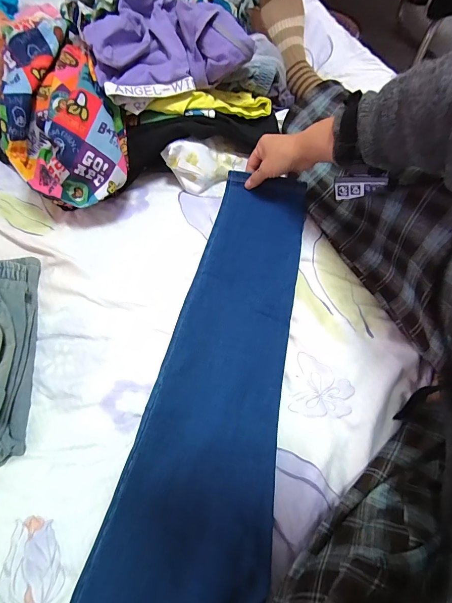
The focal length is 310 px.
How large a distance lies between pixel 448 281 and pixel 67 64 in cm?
61.8

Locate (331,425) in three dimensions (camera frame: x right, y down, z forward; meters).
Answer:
(0.142, 0.171, 0.422)

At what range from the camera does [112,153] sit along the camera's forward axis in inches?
18.18

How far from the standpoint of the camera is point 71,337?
0.450 metres

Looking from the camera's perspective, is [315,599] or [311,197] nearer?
[315,599]

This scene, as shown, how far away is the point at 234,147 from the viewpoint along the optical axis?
1.796 feet

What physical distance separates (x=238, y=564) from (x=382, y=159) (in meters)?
0.488

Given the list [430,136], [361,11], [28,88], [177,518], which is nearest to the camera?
[430,136]

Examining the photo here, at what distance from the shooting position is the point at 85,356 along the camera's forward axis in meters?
0.441

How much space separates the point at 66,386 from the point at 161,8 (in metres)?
0.558

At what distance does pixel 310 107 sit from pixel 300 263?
285mm

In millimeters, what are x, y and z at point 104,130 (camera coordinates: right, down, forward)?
(-177, -245, 451)

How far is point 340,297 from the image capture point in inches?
18.94

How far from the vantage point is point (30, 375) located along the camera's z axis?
1.419ft

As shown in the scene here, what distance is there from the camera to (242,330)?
0.458 m

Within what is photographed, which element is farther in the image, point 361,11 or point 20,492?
point 361,11

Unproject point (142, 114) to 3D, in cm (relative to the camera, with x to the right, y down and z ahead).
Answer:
(-13.2, -28.9, 49.1)

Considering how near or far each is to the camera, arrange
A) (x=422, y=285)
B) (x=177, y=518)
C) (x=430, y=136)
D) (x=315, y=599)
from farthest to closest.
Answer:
(x=422, y=285) > (x=177, y=518) > (x=430, y=136) > (x=315, y=599)

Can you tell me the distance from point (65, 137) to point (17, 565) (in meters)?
0.552

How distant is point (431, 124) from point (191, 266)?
32.7cm

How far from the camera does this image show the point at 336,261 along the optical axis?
1.646ft

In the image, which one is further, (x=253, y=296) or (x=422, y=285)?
(x=253, y=296)

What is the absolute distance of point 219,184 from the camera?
1.801 feet
